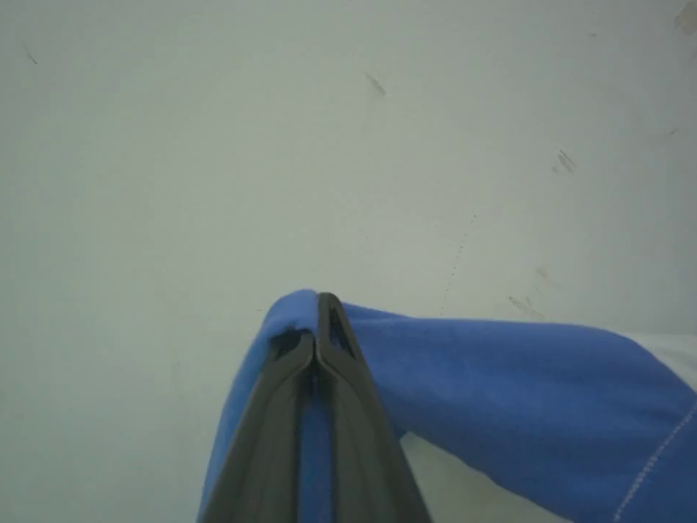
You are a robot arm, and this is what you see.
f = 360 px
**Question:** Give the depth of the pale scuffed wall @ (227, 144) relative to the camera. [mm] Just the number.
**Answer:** 217

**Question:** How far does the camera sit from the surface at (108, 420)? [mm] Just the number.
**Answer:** 268

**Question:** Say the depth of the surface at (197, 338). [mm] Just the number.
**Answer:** 247

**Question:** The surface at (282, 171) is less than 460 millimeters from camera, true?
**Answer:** yep

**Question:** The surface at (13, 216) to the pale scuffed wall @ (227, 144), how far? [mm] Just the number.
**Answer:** 156

